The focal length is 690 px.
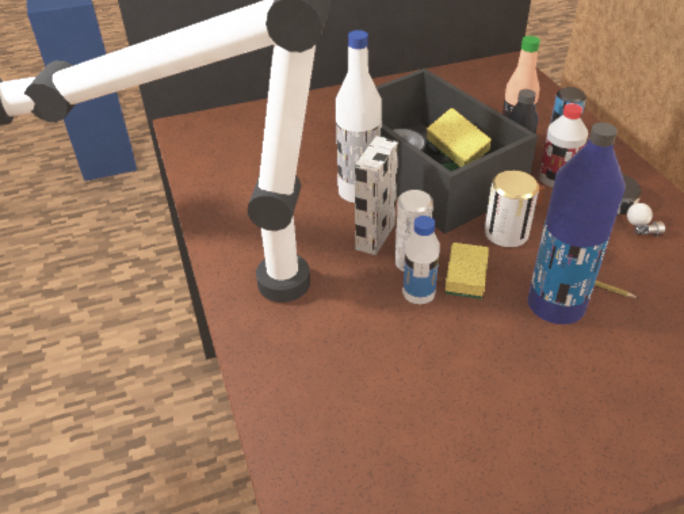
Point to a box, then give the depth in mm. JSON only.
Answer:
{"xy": [375, 194], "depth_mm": 1052}

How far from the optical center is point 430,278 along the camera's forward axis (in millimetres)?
1023

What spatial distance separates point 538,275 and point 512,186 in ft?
0.548

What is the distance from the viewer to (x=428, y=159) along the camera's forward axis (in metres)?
1.129

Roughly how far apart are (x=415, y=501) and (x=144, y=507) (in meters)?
1.068

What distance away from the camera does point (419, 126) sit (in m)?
1.415

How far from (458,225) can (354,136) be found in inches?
9.30

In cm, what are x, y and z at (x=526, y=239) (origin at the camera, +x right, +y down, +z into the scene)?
(30.8, -2.9, 114.4)

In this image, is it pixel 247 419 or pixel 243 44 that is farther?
pixel 247 419

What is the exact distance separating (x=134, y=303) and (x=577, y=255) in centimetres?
158.4

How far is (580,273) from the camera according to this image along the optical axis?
0.947 metres

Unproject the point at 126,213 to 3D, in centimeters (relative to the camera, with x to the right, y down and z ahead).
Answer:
(-77.4, -15.6, 249.8)

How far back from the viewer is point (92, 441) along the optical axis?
181.3 cm

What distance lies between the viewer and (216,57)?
84.5 centimetres

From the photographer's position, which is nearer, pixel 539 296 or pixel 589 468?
pixel 589 468

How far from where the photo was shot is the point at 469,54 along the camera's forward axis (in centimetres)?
161.7

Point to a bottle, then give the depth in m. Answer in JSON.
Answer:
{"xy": [562, 143], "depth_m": 1.197}

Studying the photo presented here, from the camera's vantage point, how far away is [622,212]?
119.3 centimetres
